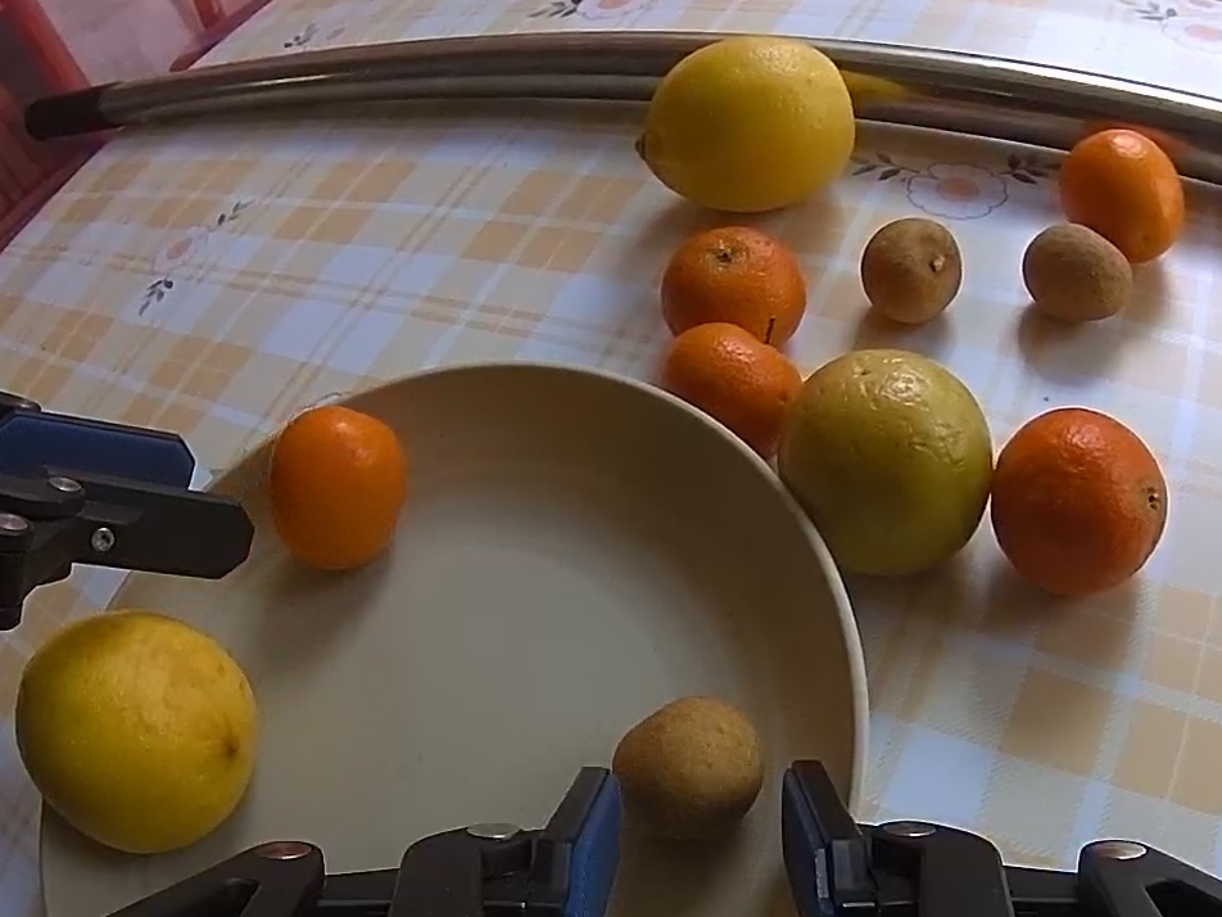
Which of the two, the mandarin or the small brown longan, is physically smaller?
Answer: The small brown longan
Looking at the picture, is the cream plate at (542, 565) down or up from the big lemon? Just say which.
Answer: Down
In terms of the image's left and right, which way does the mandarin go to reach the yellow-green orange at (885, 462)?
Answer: Right
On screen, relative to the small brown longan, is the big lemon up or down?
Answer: Up
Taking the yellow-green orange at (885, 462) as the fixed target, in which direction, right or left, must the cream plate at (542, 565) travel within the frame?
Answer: Right
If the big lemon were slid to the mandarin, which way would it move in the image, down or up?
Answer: Down
